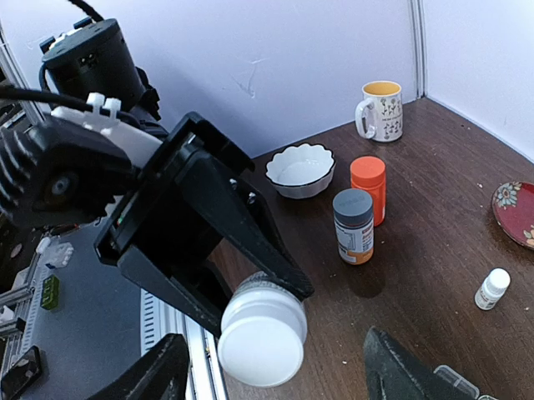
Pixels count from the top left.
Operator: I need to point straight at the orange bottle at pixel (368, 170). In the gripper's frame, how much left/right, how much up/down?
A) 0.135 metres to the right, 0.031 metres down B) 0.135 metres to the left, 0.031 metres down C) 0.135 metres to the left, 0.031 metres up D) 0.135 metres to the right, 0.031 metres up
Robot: A
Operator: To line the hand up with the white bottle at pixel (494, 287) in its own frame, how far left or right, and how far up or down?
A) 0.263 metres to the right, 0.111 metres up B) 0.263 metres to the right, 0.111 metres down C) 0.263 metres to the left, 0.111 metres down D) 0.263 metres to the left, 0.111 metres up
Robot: B
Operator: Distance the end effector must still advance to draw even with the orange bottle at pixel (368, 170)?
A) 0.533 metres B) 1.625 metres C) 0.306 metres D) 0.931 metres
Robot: C
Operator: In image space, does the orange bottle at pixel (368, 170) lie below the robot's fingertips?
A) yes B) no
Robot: B
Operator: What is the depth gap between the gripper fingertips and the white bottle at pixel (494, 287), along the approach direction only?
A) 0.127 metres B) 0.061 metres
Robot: A
